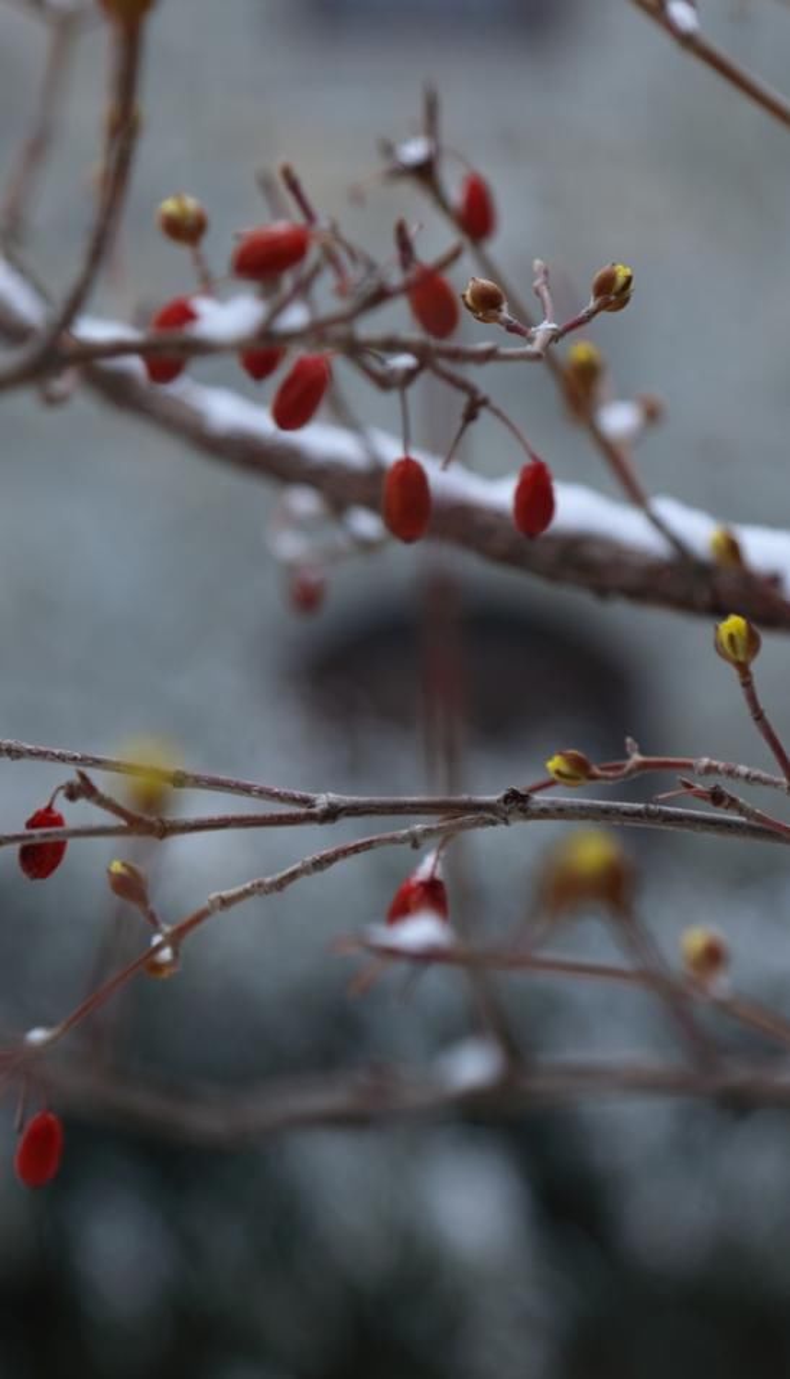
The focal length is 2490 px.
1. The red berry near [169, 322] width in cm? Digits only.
0.8
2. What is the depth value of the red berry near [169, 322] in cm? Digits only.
43.1
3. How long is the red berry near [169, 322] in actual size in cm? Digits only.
1.5
